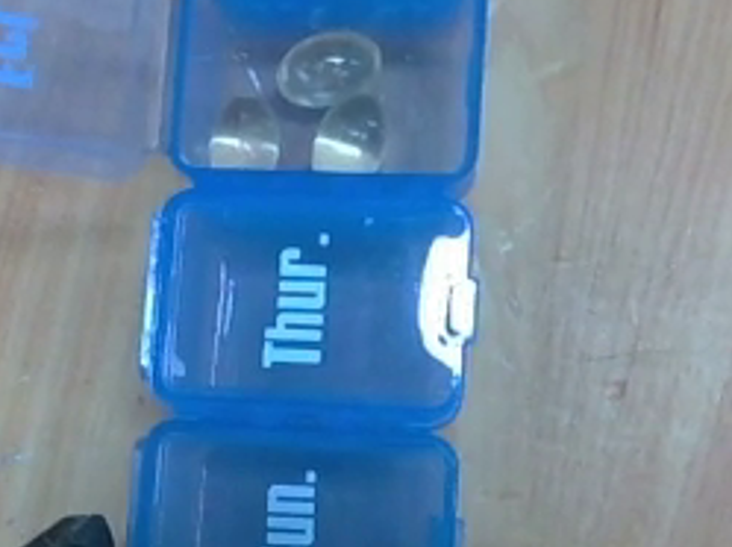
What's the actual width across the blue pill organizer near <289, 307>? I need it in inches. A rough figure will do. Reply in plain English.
About 1 in, judging by the image.
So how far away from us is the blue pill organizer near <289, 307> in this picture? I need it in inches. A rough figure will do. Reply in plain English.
Close to 5 in.
